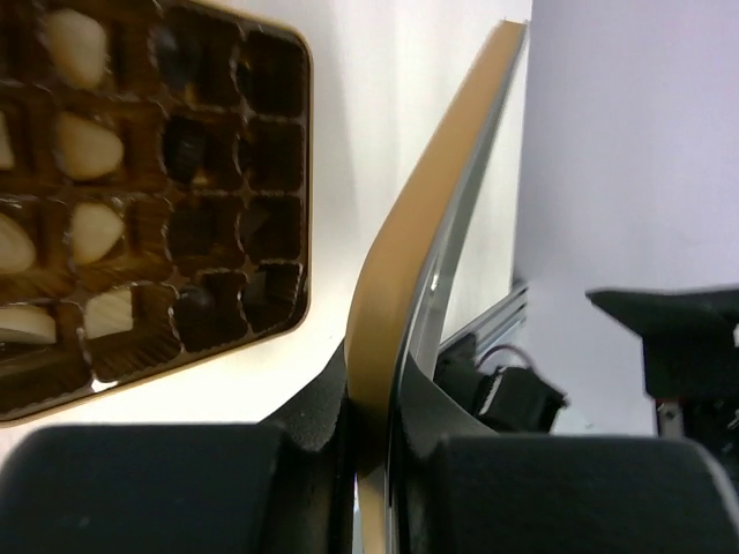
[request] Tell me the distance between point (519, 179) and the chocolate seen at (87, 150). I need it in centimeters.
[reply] 61.6
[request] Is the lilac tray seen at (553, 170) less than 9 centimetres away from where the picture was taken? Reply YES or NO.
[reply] Lilac tray not visible
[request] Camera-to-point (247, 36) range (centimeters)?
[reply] 23.3
